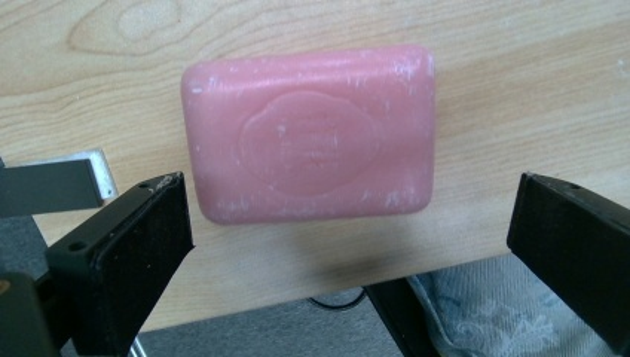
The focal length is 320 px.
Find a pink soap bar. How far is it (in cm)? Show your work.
Position in the image: (311, 124)
Opposite edges: (188, 146), (433, 127)
Span in the image = sqrt((433 - 188)^2 + (146 - 127)^2) = 246 px
True span: about 7.4 cm
Depth = focal length * true span / span in the image = 320 * 7.4 / 246 = 9.6 cm
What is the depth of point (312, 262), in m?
0.138
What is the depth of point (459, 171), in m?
0.125
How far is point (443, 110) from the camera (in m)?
0.120
